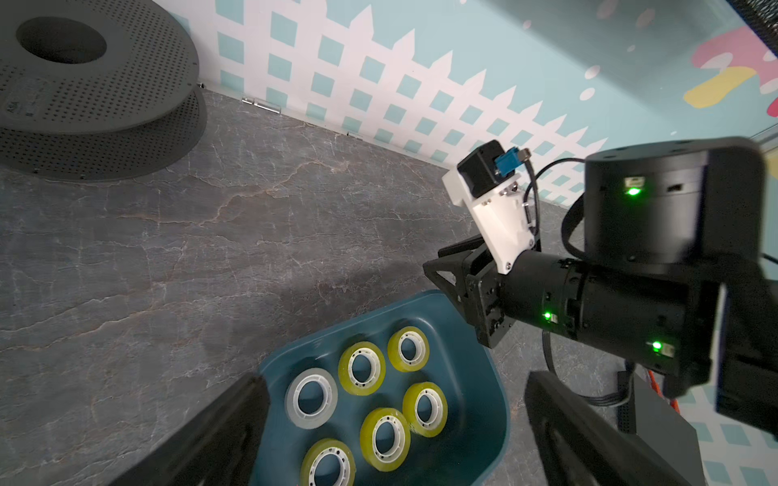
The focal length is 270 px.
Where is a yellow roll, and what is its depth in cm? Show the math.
Pixel: (366, 350)
Opposite edges: (338, 368), (385, 368)
Apparent size = 385 - 338 = 47 px
True size: about 5.0 cm
Depth = focal length * true size / apparent size = 270 * 5.0 / 47 = 28.7 cm
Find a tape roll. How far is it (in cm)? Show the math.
Pixel: (387, 459)
Opposite edges: (360, 439), (410, 439)
Apparent size = 410 - 360 = 50 px
True size: about 5.1 cm
Depth = focal length * true size / apparent size = 270 * 5.1 / 50 = 27.5 cm
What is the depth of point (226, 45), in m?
0.354
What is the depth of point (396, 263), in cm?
37.9
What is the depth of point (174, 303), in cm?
25.4
